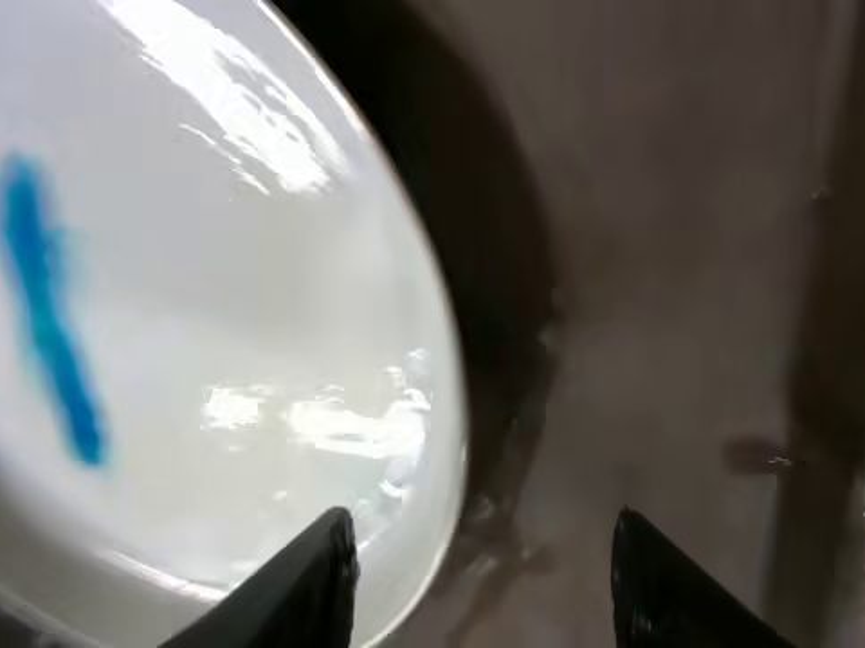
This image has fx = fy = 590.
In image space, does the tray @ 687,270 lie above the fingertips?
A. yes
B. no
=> A
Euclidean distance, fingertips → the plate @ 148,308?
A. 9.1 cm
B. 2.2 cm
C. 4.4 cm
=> A
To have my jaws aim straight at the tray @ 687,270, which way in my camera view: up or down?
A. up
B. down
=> A
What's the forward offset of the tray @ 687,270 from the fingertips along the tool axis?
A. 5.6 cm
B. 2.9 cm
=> B
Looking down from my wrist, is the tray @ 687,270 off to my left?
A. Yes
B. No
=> B
